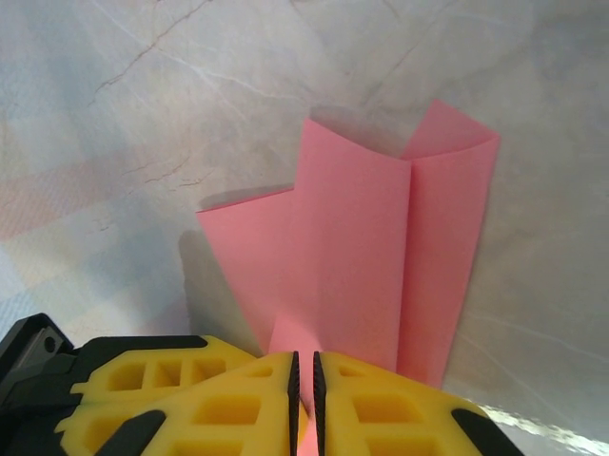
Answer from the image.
What's the distance from my viewpoint to pixel (334, 298)? In cm, please. Just the number.
9.0
Depth of pixel (433, 293) from the viewer? In cm, please. Just the number.
7.6
Determine whether pixel (273, 133) is located at a distance greater than 20 cm from the camera. (Y/N)
N
please estimate depth for pixel (450, 138)
In cm, please. Just the number.
6.2
